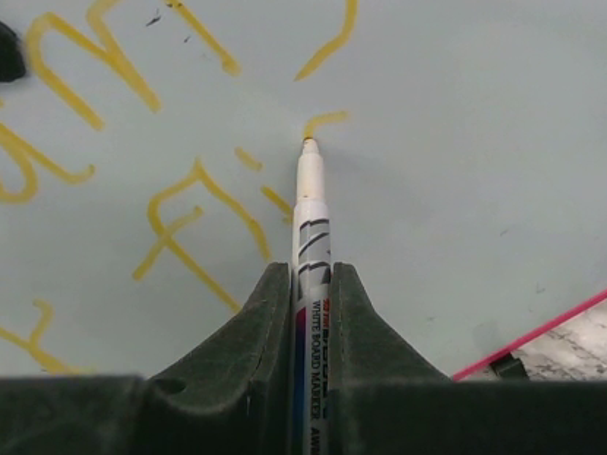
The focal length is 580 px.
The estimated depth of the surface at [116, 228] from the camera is 18.2 centimetres.
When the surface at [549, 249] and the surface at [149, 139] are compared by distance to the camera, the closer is the surface at [149, 139].
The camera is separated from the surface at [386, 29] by 15.9 centimetres.
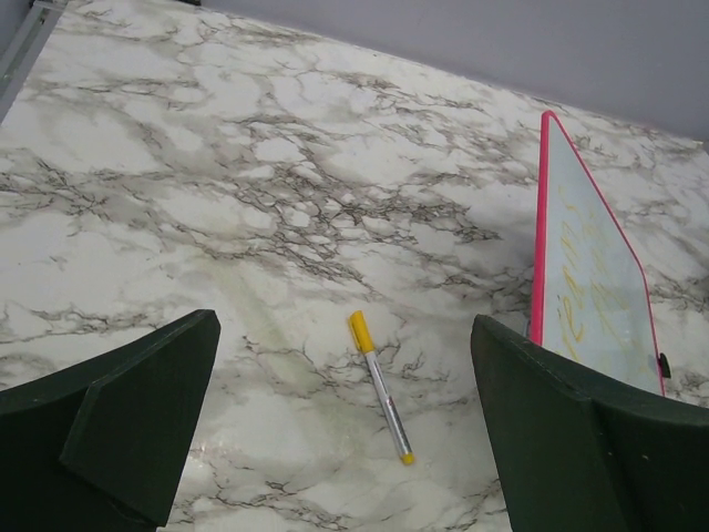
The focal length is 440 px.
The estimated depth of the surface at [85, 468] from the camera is 7.9 centimetres.
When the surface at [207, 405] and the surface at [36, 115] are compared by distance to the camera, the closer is the surface at [207, 405].
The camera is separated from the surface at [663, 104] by 80.4 centimetres.
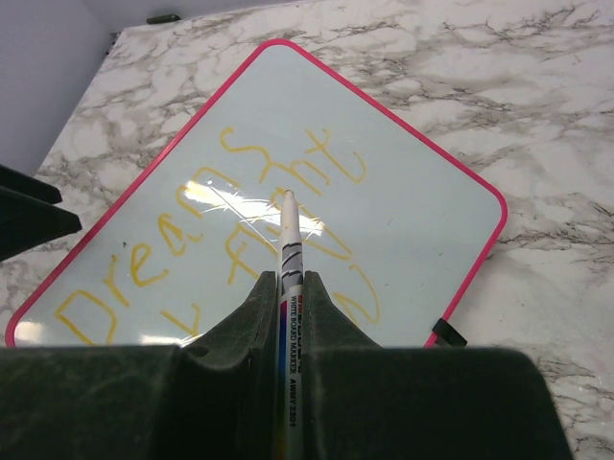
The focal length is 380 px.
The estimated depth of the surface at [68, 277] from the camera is 29.1 centimetres.
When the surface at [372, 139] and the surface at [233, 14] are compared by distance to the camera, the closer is the surface at [372, 139].
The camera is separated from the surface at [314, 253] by 31.5 centimetres.
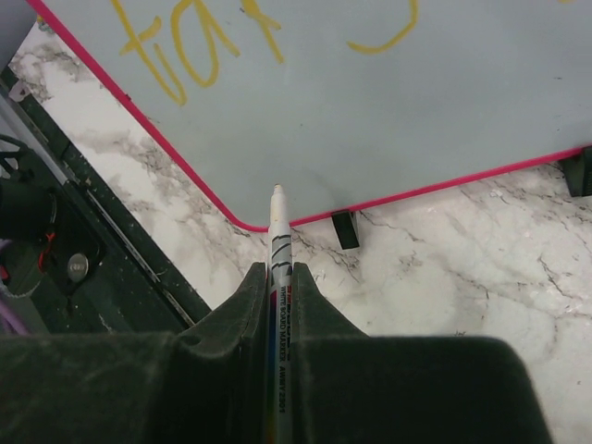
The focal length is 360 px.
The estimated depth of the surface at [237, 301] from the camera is 10.1 centimetres.
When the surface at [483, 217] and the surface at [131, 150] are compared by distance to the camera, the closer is the surface at [483, 217].
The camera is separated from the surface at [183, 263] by 33.4 centimetres.
